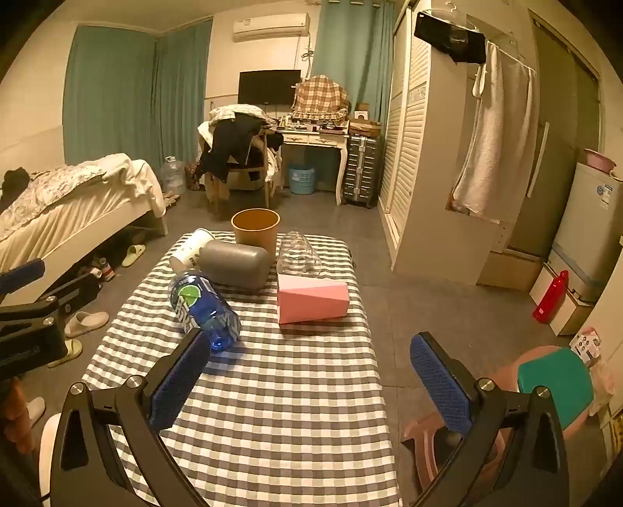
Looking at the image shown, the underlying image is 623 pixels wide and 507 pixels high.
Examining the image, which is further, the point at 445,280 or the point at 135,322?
the point at 445,280

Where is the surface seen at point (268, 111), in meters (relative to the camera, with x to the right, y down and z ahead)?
(-0.501, -1.741, 2.373)

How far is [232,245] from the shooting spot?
370 millimetres

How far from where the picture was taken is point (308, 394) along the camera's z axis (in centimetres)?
24.1

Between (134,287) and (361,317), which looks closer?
(361,317)

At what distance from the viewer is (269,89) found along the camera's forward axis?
7.187 feet

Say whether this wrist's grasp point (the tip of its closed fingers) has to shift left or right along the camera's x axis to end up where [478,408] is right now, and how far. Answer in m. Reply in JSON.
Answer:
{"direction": "right", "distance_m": 0.055}

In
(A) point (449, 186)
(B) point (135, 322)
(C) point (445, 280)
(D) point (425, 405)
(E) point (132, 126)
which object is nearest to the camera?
(B) point (135, 322)

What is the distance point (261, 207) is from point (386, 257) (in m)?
1.224

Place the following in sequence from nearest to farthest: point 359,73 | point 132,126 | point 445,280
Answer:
point 445,280, point 359,73, point 132,126

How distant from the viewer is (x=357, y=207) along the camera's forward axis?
7.736ft

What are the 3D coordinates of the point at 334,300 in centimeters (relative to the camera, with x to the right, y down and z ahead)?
(3.0, 5.2, 31.8)

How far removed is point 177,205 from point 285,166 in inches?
50.35

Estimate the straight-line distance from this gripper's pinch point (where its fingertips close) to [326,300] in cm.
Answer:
18.7

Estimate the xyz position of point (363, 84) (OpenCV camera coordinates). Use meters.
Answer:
(0.561, -1.930, 2.048)

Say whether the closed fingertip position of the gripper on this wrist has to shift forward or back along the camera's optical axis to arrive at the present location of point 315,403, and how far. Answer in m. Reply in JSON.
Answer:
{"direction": "forward", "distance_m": 0.102}

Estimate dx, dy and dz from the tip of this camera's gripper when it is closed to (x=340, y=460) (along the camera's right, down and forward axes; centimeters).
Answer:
(2.8, 15.7, 4.4)

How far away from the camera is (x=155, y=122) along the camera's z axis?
2.557m

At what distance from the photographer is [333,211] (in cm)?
221.9

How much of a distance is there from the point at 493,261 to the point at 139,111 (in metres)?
4.255

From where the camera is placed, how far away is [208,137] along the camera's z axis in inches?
59.25

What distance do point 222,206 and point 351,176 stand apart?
1279 mm

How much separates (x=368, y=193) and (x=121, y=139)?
3180 mm

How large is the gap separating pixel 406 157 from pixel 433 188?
59.7 centimetres

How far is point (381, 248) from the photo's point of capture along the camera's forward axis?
1.659 meters

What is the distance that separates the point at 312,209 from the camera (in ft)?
7.223

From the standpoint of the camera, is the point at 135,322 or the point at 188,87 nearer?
the point at 135,322
